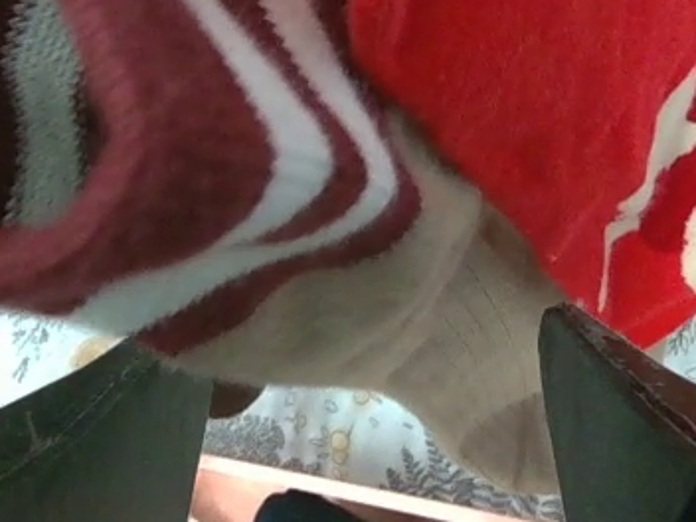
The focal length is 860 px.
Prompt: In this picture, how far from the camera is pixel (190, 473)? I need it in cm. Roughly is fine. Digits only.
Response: 13

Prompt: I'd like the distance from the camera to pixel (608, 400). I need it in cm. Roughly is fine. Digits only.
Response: 10

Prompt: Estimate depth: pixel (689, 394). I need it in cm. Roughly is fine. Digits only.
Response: 10

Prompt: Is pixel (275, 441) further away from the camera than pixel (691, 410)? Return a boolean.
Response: True

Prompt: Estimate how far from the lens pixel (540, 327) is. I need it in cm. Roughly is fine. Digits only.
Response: 15

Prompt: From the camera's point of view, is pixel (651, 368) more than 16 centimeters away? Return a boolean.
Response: False

